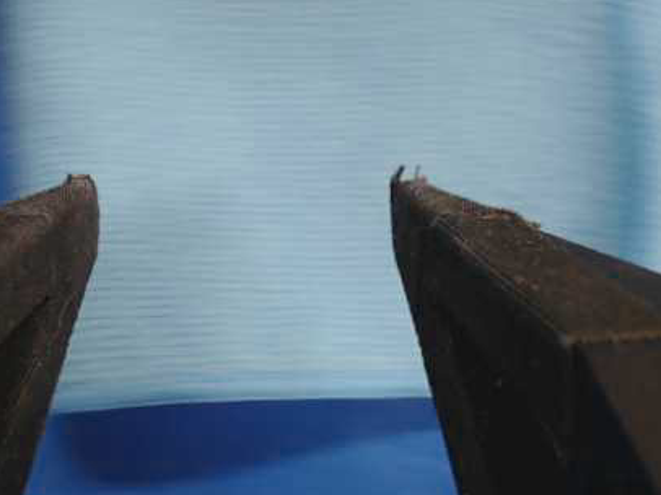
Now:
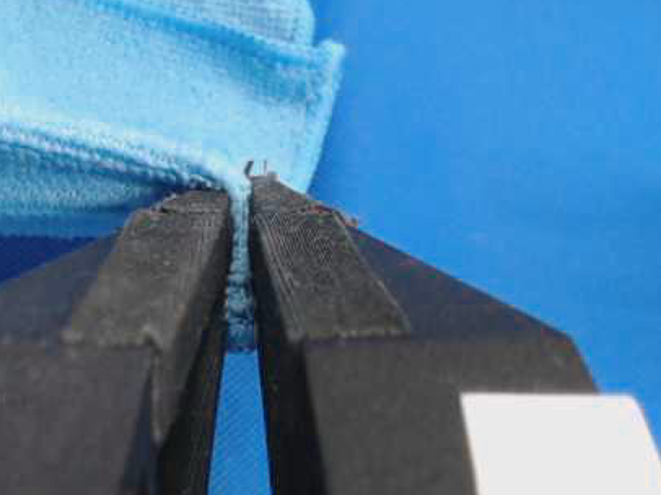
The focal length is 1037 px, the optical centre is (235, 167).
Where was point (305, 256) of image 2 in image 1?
on the gripper
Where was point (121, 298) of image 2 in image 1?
on the gripper
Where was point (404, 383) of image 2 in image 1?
on the gripper
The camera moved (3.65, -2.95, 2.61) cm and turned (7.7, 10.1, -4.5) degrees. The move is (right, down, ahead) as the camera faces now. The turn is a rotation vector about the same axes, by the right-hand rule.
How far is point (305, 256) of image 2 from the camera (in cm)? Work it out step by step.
Match in image 1: it moves with the camera, so can't triangulate
Depth by eye ≈ 10.8 cm
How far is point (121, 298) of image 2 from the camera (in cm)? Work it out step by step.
Match in image 1: it moves with the camera, so can't triangulate
Depth by eye ≈ 9.2 cm
